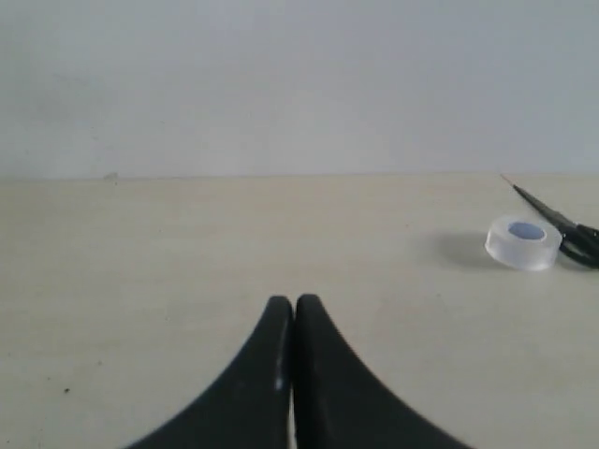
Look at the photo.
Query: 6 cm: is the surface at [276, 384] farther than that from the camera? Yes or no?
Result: yes
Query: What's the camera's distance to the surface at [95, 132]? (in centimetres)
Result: Around 68.7 cm.
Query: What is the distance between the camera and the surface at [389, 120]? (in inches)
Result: I'd estimate 27.9 in.
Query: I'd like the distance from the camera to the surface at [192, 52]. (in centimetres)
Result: Somewhere near 63.5 cm.
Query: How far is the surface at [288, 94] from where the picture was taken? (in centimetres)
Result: Its depth is about 67.6 cm.
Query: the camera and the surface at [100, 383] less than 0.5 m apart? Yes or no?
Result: yes
